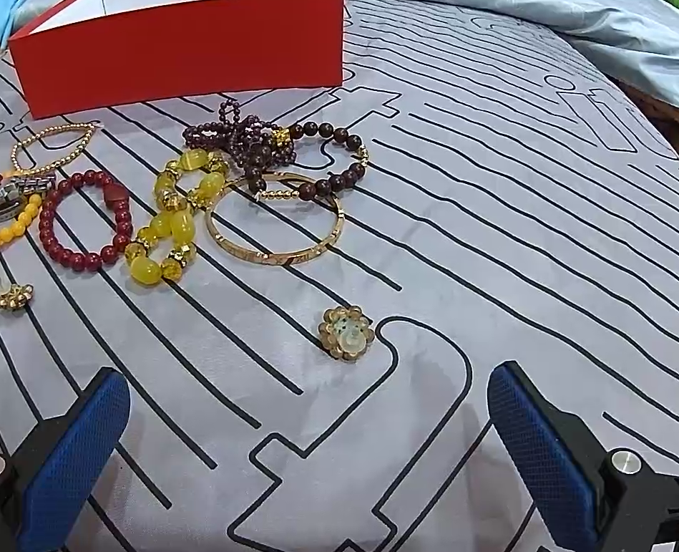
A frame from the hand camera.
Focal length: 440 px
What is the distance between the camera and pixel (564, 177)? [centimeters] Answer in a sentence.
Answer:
The distance from the camera to pixel (564, 177) is 21.4 cm.
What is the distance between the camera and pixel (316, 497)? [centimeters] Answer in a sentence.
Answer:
The distance from the camera to pixel (316, 497) is 11.5 cm.
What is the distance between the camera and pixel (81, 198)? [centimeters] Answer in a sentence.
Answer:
The distance from the camera to pixel (81, 198) is 19.8 cm.
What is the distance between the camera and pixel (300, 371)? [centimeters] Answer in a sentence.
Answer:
The distance from the camera to pixel (300, 371) is 14.3 cm.
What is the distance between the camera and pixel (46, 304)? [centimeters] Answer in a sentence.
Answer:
The distance from the camera to pixel (46, 304) is 15.4 cm.
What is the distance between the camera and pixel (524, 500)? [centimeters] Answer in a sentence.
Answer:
The distance from the camera to pixel (524, 500) is 11.4 cm.
